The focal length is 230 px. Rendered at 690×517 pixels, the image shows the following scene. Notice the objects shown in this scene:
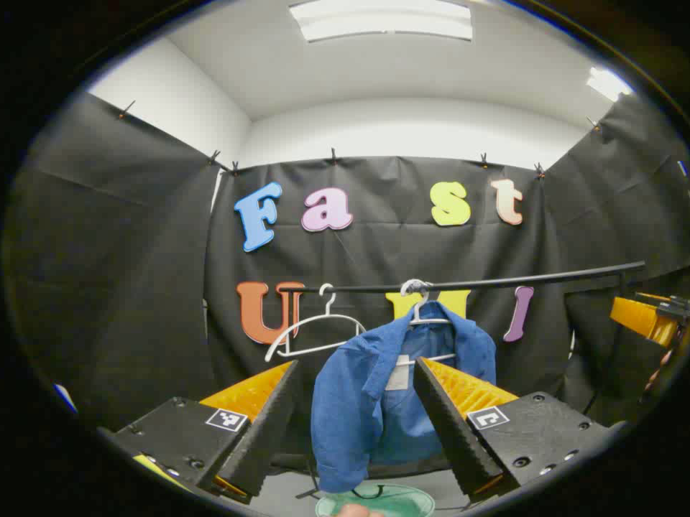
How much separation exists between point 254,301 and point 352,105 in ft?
6.510

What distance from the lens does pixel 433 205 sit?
0.910 metres

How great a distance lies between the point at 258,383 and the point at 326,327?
0.780 m

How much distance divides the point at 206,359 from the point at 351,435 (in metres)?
0.739

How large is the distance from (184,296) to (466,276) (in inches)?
44.65

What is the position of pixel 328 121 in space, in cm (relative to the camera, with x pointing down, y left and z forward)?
(-133.5, 16.5, 164.6)

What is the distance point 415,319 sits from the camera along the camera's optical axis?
0.402 m

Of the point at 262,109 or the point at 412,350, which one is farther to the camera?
the point at 262,109

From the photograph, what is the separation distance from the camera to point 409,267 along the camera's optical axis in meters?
0.867

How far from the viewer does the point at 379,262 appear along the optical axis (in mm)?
881

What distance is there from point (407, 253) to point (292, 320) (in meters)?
0.547

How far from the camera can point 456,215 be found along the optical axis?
2.923ft

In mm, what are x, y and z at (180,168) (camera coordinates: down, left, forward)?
(-463, 752, 760)

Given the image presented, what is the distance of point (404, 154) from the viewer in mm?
1117

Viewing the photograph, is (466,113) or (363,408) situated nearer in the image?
(363,408)

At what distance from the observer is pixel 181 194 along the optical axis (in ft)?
2.550

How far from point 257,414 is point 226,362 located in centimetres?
99.6

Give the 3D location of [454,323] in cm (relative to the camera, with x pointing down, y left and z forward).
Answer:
(13.8, -20.3, 37.8)

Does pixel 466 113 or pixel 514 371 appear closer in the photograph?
pixel 514 371

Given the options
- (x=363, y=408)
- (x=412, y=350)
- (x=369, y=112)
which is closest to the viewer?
(x=363, y=408)

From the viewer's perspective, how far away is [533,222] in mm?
772

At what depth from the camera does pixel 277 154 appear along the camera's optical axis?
160.6cm

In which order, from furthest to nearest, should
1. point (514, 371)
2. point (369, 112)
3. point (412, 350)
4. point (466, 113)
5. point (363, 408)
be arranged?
point (369, 112), point (466, 113), point (514, 371), point (412, 350), point (363, 408)
